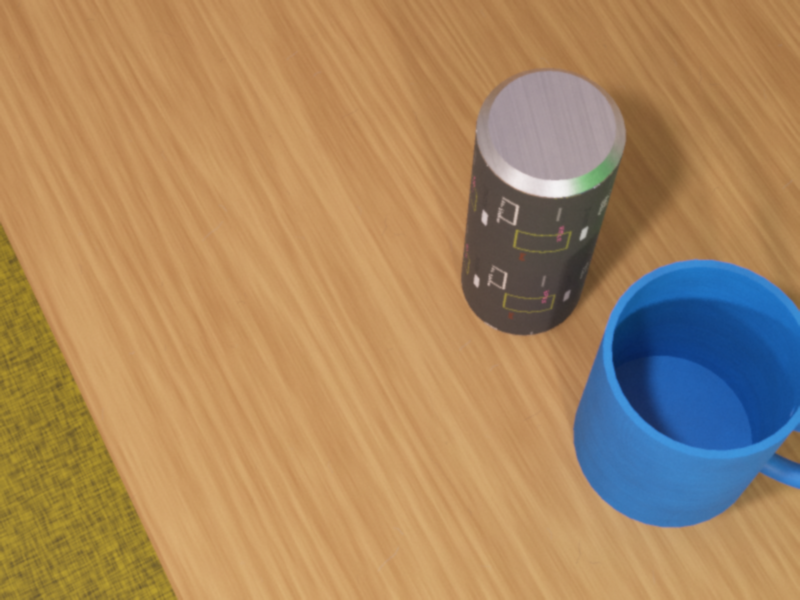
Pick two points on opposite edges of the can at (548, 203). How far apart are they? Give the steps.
Physical span ≈ 5.1 cm
Edges: (469, 195), (605, 209)
Span in pixels = √((605 - 469)² + (209 - 195)²) = 137 px
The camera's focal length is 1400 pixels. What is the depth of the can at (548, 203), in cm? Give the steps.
Distance = focal length · physical span / span in pixels = 1400 · 5.1 / 137 = 52.1 cm
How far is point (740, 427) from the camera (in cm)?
58.5
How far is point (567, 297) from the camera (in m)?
0.577
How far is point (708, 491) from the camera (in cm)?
52.5
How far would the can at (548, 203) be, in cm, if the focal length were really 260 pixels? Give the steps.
Distance = focal length · physical span / span in pixels = 260 · 5.1 / 137 = 9.7 cm
